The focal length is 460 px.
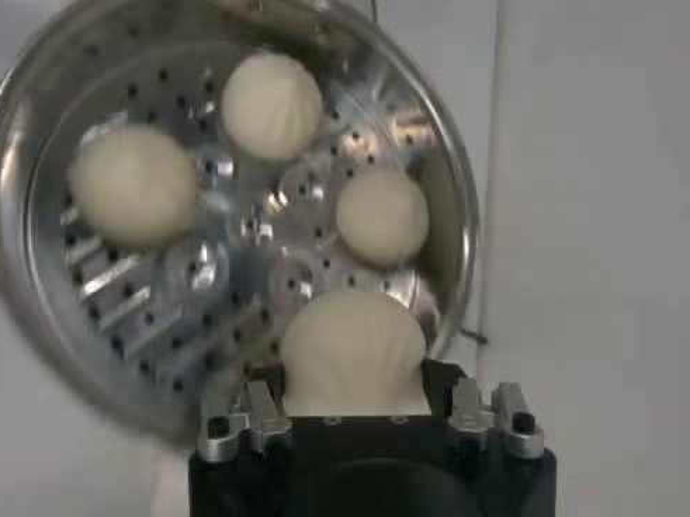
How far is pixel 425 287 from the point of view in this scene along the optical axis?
0.349m

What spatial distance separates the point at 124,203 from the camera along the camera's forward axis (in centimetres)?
27.8

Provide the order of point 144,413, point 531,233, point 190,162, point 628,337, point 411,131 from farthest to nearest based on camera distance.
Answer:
point 531,233 > point 628,337 > point 411,131 > point 190,162 > point 144,413

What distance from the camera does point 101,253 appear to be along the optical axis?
0.303 meters

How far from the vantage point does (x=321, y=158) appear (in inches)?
14.44

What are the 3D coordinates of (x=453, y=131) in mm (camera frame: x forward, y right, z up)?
(348, 81, 95)

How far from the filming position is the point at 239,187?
1.126ft

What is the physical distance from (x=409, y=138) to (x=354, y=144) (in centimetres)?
4.4

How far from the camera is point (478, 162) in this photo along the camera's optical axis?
62.6 cm

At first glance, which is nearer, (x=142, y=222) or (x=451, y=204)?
(x=142, y=222)

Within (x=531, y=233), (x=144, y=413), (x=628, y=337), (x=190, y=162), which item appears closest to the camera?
(x=144, y=413)

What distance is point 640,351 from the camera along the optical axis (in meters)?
0.403

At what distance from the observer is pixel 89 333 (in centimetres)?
28.7

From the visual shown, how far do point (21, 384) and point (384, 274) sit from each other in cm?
32.6

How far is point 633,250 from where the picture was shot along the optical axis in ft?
1.417

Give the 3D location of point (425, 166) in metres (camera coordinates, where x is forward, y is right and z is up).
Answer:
(0.365, 0.062, 0.072)

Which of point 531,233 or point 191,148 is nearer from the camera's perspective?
point 191,148

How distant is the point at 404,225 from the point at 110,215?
19.9 cm

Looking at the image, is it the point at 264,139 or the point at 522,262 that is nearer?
the point at 264,139

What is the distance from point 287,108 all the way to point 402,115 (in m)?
0.095

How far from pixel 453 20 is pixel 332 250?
0.468 meters

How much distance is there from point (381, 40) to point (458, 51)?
0.363 meters

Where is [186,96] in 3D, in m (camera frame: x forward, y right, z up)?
(0.336, -0.116, 0.118)
